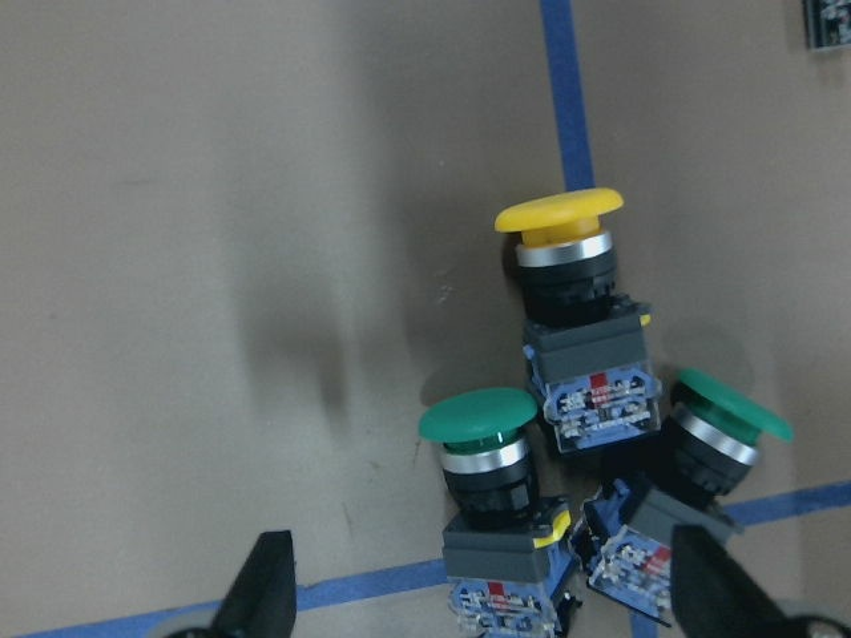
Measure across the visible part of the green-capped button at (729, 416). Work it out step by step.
Physical size ≈ 1.3 cm
Endpoints: (722, 429), (742, 395)
Size in the image = √((742 − 722)² + (429 − 395)²) = 39 px
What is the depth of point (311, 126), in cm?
20.2
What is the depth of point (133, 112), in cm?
19.8
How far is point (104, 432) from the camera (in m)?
0.21
